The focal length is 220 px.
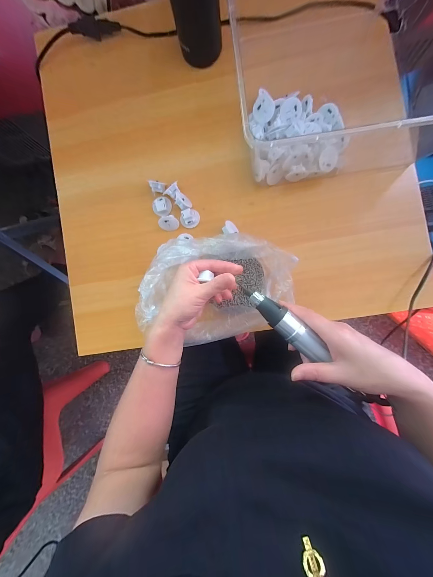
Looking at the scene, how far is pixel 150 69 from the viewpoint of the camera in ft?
1.380

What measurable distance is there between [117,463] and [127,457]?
15mm

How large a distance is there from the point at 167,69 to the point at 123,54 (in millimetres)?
94

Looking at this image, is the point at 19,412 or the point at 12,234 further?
the point at 12,234

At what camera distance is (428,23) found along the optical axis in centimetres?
70.6

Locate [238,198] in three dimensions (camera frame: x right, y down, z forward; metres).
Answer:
(0.038, -0.156, 0.388)

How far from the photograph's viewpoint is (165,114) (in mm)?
412

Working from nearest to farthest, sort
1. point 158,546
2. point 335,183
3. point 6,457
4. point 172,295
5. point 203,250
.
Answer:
point 158,546 < point 172,295 < point 203,250 < point 335,183 < point 6,457

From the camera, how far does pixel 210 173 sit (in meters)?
0.391

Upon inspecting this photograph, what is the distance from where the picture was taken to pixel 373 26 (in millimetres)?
389

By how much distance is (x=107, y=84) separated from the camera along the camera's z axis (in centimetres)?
42.7

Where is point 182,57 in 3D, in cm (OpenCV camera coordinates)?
(-6.2, -42.2, 40.9)

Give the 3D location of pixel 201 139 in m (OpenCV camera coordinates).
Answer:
(-0.026, -0.264, 0.396)

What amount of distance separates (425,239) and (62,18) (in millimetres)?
801

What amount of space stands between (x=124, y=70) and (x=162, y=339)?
0.512 m

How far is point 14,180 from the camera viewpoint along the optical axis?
3.018 ft

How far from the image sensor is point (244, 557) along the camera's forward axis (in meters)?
0.156

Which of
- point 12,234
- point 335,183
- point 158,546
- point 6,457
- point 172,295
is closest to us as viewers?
point 158,546

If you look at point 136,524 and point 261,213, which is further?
point 261,213

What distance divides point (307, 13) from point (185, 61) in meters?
0.237

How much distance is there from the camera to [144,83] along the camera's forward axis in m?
0.421

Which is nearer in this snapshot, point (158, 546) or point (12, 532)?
point (158, 546)

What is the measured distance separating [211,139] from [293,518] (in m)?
0.493
